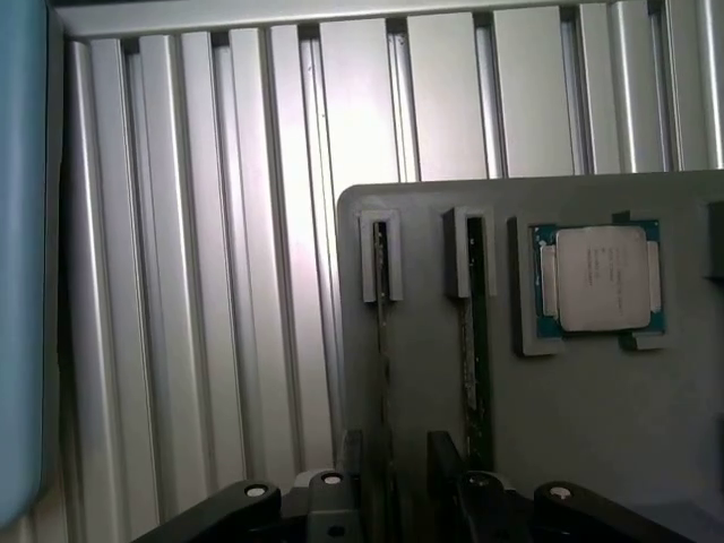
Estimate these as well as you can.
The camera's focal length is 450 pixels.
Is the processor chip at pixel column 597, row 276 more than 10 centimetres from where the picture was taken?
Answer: Yes.
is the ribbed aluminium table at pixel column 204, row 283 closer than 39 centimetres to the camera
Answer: Yes.
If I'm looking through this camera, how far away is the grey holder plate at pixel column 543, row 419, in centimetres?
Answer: The grey holder plate at pixel column 543, row 419 lies at roughly 19.1 centimetres from the camera.
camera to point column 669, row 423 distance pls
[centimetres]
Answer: From the viewpoint of this photo, point column 669, row 423 is 19.2 centimetres away.
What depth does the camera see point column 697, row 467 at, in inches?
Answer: The distance from the camera to point column 697, row 467 is 7.6 inches.
